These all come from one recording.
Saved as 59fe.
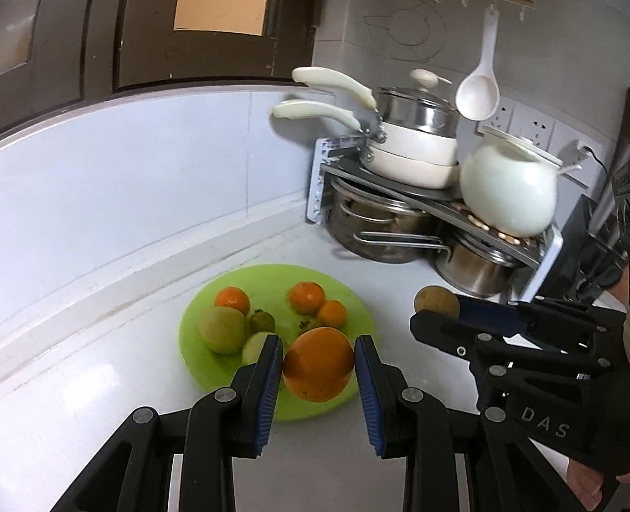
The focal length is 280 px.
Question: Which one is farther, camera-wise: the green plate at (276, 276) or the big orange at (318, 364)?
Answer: The green plate

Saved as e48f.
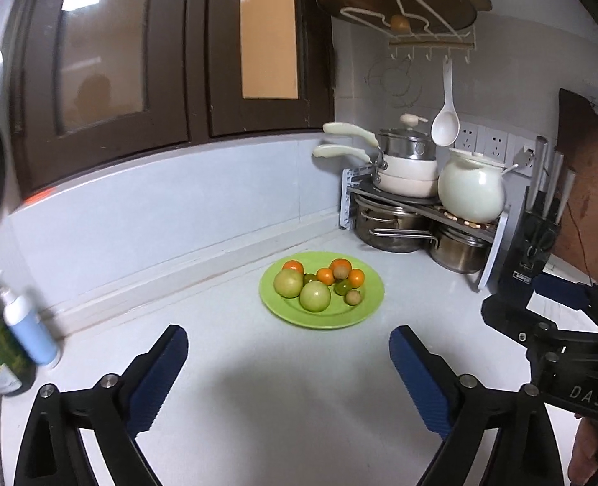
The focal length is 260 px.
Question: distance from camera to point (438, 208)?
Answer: 50.1 cm

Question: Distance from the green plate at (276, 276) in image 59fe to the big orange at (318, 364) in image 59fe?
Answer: 28.0 cm

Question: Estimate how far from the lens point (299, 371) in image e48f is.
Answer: 31.1 cm

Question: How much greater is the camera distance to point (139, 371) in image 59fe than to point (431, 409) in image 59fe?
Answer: 17.9 cm

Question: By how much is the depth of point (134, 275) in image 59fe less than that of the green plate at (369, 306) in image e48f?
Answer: 9.3 cm

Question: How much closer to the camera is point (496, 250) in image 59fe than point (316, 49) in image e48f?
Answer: 18.0 cm

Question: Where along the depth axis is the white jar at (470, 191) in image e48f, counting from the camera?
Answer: 39.7 cm

